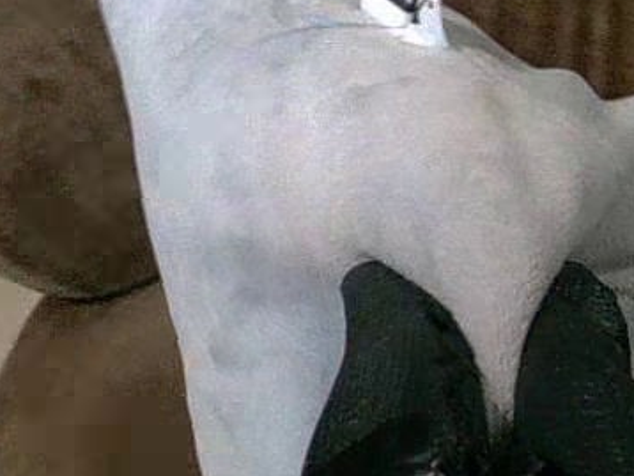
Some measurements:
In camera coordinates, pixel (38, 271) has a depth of 621 mm.
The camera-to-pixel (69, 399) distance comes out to 621 mm.
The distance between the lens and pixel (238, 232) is 127 mm.
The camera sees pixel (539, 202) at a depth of 78 mm.
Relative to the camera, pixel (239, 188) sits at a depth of 127 mm.
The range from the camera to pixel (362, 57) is 117 mm.
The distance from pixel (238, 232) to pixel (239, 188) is 8 mm.
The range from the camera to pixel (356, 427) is 64 mm.
